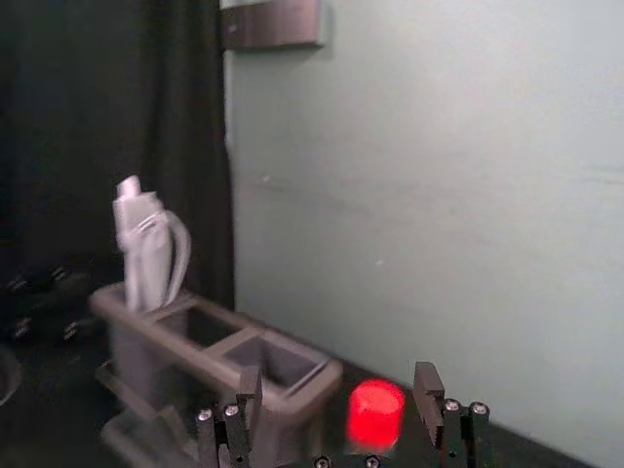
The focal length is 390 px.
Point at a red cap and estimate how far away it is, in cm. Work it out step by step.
Pixel: (374, 415)
Edge pixels: (349, 409), (401, 418)
Apparent span = sqrt((401 - 349)^2 + (418 - 409)^2) = 53 px
True span: about 2.9 cm
Distance = focal length * true span / apparent span = 390 * 2.9 / 53 = 21.3 cm
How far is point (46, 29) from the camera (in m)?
0.69
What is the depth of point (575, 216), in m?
0.60
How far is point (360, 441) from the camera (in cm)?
21.8
